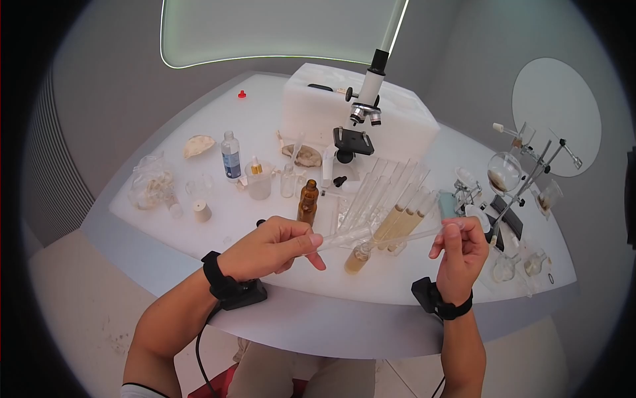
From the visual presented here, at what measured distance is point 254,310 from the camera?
0.258 metres

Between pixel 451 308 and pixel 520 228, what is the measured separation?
65.1 cm

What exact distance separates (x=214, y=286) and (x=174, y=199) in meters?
0.234

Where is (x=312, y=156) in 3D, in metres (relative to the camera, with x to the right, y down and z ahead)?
(-0.046, -0.101, 0.493)

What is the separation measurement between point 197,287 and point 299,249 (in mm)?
136

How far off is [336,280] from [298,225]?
13.3cm

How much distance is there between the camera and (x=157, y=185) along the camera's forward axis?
314mm

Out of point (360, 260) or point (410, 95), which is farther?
point (410, 95)

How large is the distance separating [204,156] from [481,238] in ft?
1.834

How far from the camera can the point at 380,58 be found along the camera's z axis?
30.7 cm

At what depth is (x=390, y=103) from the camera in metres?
0.519

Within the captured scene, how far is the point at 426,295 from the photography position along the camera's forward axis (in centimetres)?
27.1

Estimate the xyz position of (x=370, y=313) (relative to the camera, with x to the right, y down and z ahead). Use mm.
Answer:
(66, 190, 295)

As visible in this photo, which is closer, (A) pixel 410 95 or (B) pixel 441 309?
(B) pixel 441 309

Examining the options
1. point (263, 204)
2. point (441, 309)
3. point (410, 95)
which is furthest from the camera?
point (410, 95)

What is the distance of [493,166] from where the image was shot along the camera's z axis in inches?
15.59

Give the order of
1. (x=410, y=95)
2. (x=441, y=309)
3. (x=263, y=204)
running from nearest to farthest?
1. (x=441, y=309)
2. (x=263, y=204)
3. (x=410, y=95)

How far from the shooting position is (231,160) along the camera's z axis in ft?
1.193

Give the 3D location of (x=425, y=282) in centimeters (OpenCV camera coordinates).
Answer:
(14.8, 13.3, 27.8)

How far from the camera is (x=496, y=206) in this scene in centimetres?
58.3

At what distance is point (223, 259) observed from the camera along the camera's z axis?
0.203 metres

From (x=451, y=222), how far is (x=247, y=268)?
9.51 inches
